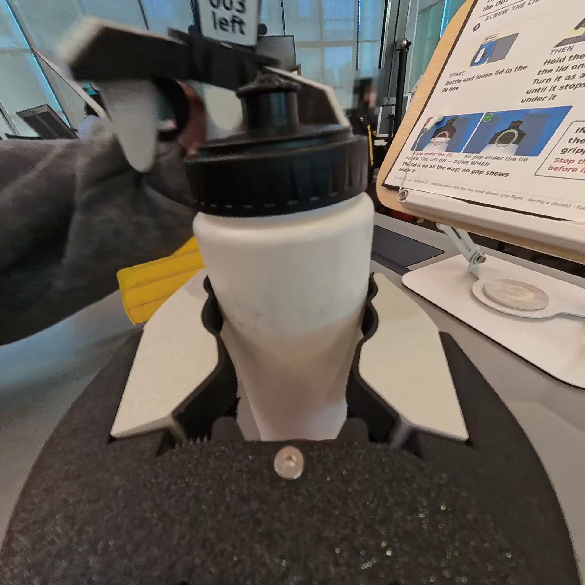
Operator: Between the surface at (403, 163) and the surface at (525, 116), which is nearer the lens? Use a full sentence.
Robot: Between the surface at (525, 116) and the surface at (403, 163), the one more in the foreground is the surface at (525, 116).
Operator: Estimate the distance between the camera and the surface at (548, 166). Use a full sentence.
Robot: From the lens, the surface at (548, 166) is about 18.8 centimetres away.
Operator: Find the depth of the surface at (519, 287). Use a full sentence.
Robot: Looking through the camera, the surface at (519, 287) is about 31.1 centimetres away.
